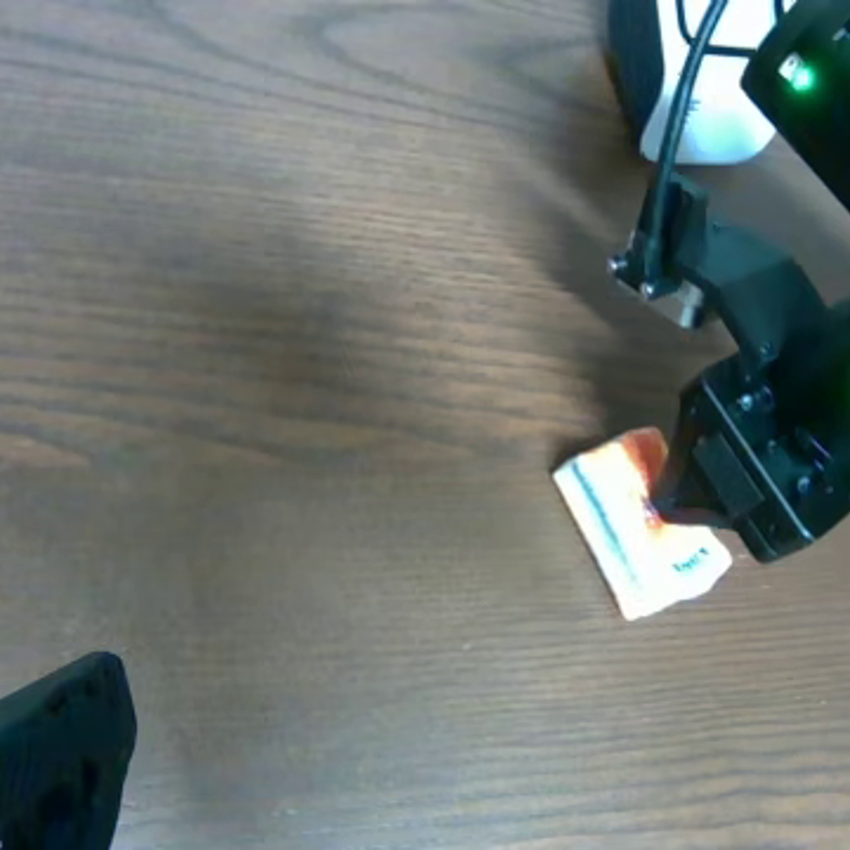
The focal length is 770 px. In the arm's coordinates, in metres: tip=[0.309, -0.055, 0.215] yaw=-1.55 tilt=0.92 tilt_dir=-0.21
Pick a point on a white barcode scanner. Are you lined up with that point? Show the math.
White barcode scanner: at (714, 142)
Where the gripper would land if lowered vertically: (318, 748)
Error right in the picture ≈ 0.189 m
Error up in the picture ≈ 0.329 m
Picture right, in the arm's axes = (cos(yaw), sin(yaw)) = (cos(-1.55), sin(-1.55)) = (0.021, -1.000)
Picture up, in the arm's axes = (-sin(yaw), cos(yaw)) = (1.000, 0.021)
Move = error right × picture right + error up × picture up = 0.189 × (0.021, -1.000) + 0.329 × (1.000, 0.021) = (0.333, -0.182) m
Goal = tip + move = (0.309, -0.055) + (0.333, -0.182) = (0.642, -0.237) m
Distance to move = √(0.333² + (-0.182)²) = 0.379 m
Lined up (within 0.02 m)? 0.379 ≥ 0.02, so no
